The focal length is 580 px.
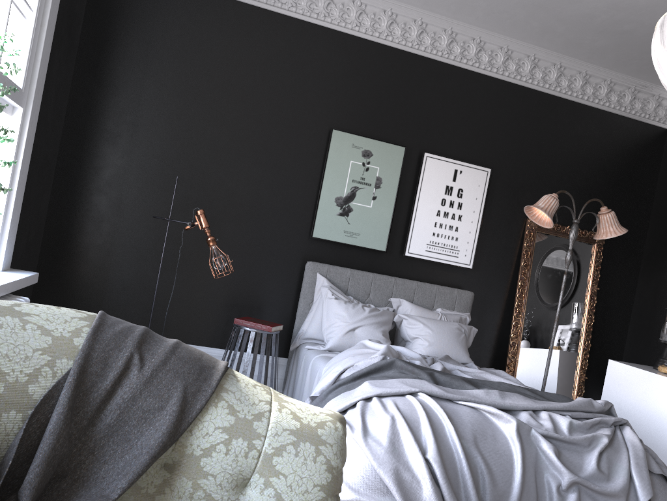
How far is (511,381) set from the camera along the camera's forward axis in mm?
4258

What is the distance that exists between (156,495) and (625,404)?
213 inches

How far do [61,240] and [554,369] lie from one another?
5067 mm

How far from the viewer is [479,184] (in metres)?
5.97

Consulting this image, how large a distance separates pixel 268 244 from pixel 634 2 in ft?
12.3

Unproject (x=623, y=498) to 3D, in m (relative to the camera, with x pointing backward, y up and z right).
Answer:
(-3.17, -1.29, 1.59)

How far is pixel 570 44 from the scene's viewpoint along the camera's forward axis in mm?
5770

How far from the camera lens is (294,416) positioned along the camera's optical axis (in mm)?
1554

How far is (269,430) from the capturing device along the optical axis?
1.49 meters

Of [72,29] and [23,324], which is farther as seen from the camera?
[72,29]

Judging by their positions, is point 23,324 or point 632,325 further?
point 632,325

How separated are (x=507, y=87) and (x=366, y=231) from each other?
217cm

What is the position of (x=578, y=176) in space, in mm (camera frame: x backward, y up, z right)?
(-6317, 935, 2682)

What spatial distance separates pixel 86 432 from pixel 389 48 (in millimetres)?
5187

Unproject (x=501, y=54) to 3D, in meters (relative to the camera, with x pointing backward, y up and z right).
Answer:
(-5.92, 2.12, 1.73)

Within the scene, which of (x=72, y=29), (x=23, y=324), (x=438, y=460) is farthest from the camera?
(x=72, y=29)

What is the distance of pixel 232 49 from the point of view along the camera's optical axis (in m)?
5.32

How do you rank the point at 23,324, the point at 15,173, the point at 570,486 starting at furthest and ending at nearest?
the point at 15,173 > the point at 570,486 > the point at 23,324

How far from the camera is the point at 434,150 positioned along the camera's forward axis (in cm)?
587

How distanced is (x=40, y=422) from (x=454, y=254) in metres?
5.11

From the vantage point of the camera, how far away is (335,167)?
5.58m

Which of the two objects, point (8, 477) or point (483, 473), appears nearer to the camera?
point (8, 477)

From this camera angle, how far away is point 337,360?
4248 mm
